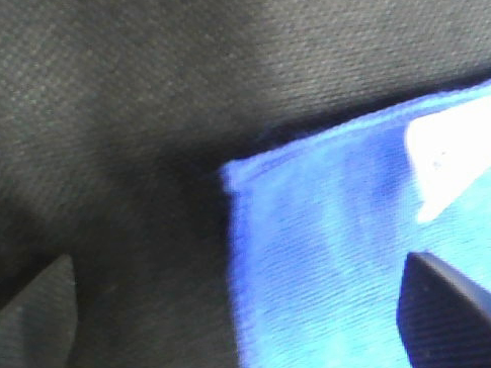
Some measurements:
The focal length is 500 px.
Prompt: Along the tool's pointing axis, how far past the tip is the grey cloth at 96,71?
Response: 0.5 inches.

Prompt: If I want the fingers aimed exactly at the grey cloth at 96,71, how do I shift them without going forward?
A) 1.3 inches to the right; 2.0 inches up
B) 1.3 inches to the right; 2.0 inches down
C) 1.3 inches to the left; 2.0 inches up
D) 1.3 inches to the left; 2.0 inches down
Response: C)

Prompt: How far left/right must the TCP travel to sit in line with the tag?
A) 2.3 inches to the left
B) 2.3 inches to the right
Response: B)

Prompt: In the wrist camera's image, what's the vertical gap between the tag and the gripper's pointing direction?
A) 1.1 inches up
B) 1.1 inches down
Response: A)

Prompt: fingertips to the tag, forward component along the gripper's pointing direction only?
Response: 1.0 inches.

